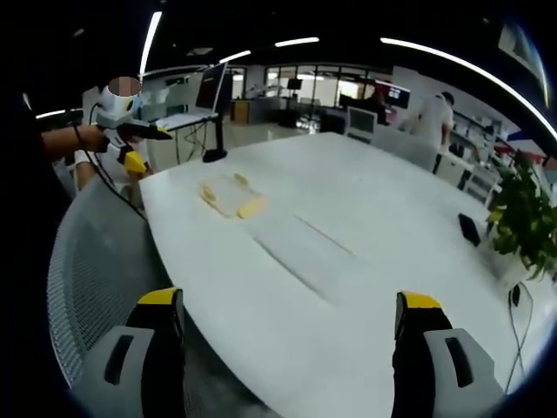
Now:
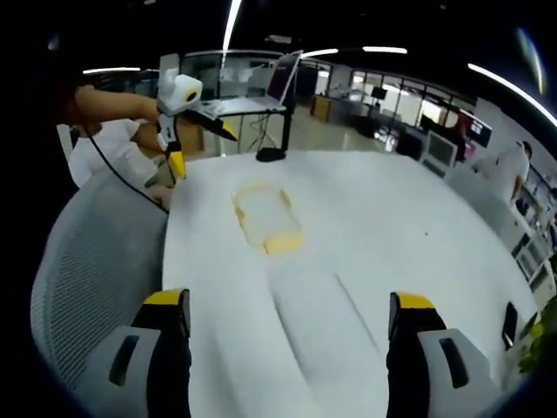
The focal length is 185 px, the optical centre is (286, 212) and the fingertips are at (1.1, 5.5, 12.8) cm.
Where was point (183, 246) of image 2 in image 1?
[170, 235]
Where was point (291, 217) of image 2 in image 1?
[251, 191]
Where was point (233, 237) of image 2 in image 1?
[207, 216]
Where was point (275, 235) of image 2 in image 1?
[244, 204]
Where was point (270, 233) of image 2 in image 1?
[240, 204]
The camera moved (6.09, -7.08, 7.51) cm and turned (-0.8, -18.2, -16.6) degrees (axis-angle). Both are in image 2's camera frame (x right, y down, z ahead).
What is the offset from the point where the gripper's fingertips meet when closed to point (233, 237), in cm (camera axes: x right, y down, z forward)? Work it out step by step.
In image 1: (207, 216)
Lens distortion: small
Corrected for the turn = (207, 216) rotated by (0.8, 18.2, 16.6) degrees = (272, 200)
Disparity in x = 272 − 233 = 39 px
Pixels from centre = 272 − 286 = -14 px
Depth = (focal length × move right − pixels from centre × move ahead) ÷ disparity = (185 × 6.09 − (-14) × 7.51) ÷ 39 = (1126.65 − (-105.14)) ÷ 39 = 1231.79 ÷ 39 = 31.6 cm
Right of the camera ≈ -9.3 cm
Down from the camera ≈ 4.5 cm
From the fingertips = (right, down, depth) − fingertips = (-9.3, 4.5, 31.6) − (1.1, 5.5, 12.8) = (-10.4, -1.0, 18.8) cm
Between the fingers? no
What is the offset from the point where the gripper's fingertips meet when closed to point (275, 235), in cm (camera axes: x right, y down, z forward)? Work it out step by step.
In image 1: (244, 204)
Lens distortion: small
Corrected for the turn = (244, 204) rotated by (0.8, 18.2, 16.6) degrees = (307, 199)
Disparity in y = 199 − 235 = -36 px
Pixels from centre = 199 − 212 = -13 px
Depth = (focal length × move down − pixels from centre × move ahead) ÷ disparity = (185 × (-7.08) − (-13) × 7.51) ÷ (-36) = (-1309.8 − (-97.63)) ÷ (-36) = -1212.17 ÷ (-36) = 33.7 cm
Right of the camera = (x − centre x) × depth ÷ focal length = (275 − 286) × 33.7 ÷ 185 = -2.0 cm
Down from the camera = (y − centre y) × depth ÷ focal length = (235 − 212) × 33.7 ÷ 185 = 4.2 cm
From the fingertips = (right, down, depth) − fingertips = (-2.0, 4.2, 33.7) − (1.1, 5.5, 12.8) = (-3.1, -1.3, 20.9) cm
Between the fingers? no
